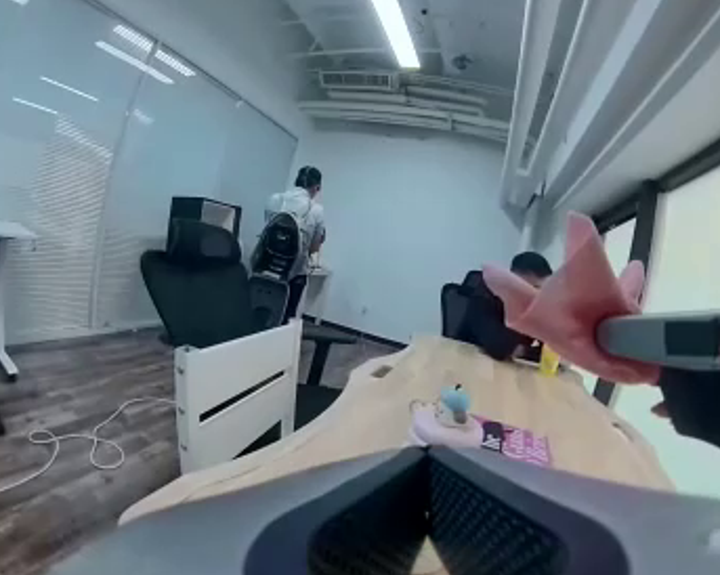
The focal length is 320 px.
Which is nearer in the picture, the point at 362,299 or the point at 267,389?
the point at 267,389

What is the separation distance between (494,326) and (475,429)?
107.6cm

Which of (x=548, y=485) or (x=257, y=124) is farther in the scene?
(x=257, y=124)

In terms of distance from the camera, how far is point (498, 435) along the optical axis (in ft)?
1.669

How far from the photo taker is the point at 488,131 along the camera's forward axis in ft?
9.680

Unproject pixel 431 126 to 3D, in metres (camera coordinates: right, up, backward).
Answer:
(0.760, 1.818, -3.252)

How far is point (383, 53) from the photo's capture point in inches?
119.86

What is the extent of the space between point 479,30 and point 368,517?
328.2 centimetres

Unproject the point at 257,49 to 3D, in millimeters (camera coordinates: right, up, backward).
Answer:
(-1168, 2500, -2878)

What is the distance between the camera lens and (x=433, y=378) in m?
0.860

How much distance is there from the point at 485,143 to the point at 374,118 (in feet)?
4.434

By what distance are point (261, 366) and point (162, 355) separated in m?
2.185

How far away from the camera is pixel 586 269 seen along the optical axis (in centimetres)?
16.4

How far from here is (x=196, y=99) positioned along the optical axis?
2588mm

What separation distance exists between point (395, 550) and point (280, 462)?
15.38 inches

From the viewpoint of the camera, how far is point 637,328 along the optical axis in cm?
14.1

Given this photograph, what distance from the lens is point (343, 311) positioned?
396.9 cm

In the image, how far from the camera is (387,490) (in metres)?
0.078

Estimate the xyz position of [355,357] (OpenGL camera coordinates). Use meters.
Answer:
(-0.050, -0.713, -3.173)

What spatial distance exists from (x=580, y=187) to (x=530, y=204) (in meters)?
1.151

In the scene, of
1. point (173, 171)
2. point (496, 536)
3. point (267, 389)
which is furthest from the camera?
point (173, 171)

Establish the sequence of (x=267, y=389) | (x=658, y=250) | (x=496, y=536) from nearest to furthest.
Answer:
1. (x=496, y=536)
2. (x=267, y=389)
3. (x=658, y=250)
